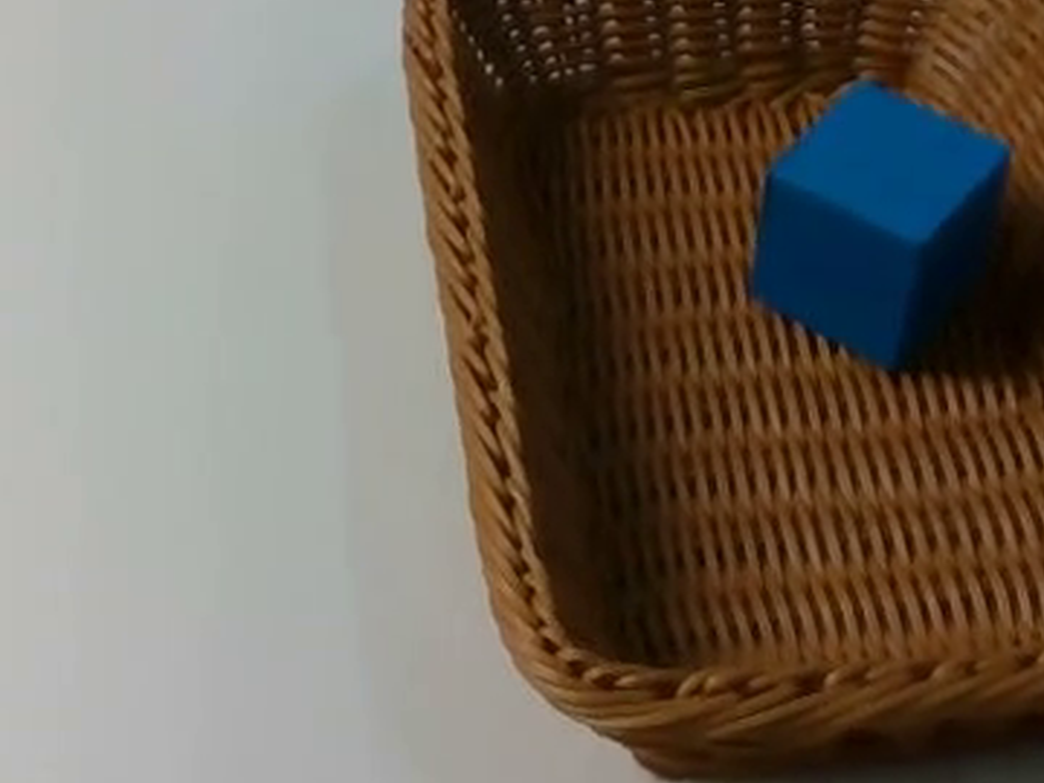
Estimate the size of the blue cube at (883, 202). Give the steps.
True size ≈ 7.0 cm
Edge pixels: (823, 335), (927, 108)
Size in the image = √((927 − 823)² + (335 − 108)²) = 250 px
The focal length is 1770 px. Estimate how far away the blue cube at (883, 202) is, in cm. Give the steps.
Distance = focal length × true size ÷ size in the image = 1770 × 7.0 ÷ 250 = 49.6 cm
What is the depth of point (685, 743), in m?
0.387
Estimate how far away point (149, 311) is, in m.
0.558
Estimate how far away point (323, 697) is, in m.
0.463
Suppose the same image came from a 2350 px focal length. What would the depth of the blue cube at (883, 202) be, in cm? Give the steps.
Distance = focal length × true size ÷ size in the image = 2350 × 7.0 ÷ 250 = 65.8 cm
